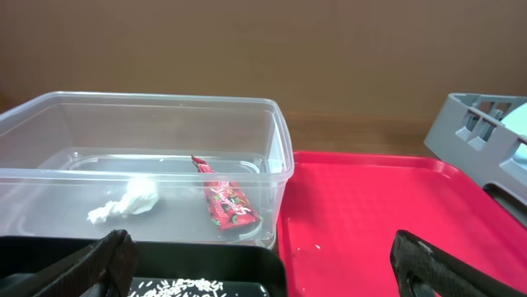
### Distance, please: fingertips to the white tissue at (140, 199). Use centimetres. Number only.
25.7

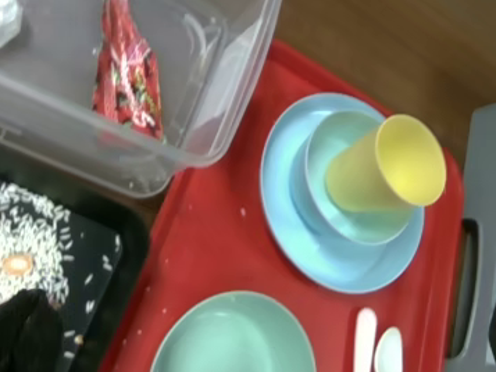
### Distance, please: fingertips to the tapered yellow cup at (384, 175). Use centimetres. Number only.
25.9

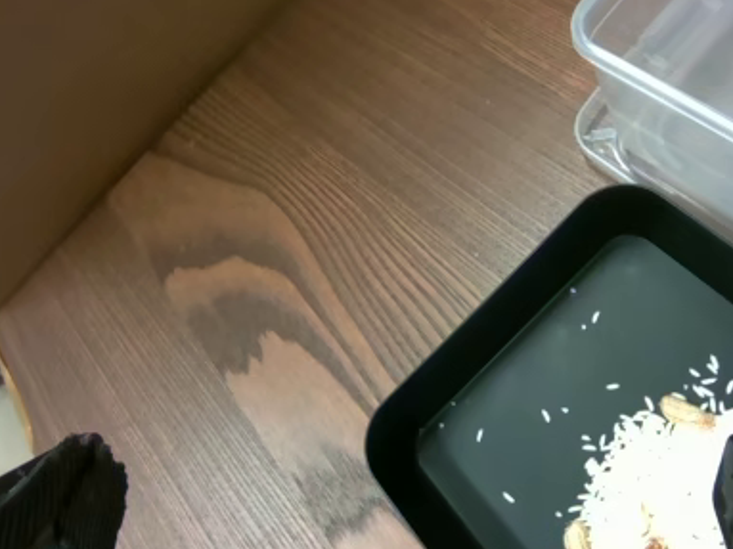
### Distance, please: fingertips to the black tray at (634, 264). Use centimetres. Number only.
25.1

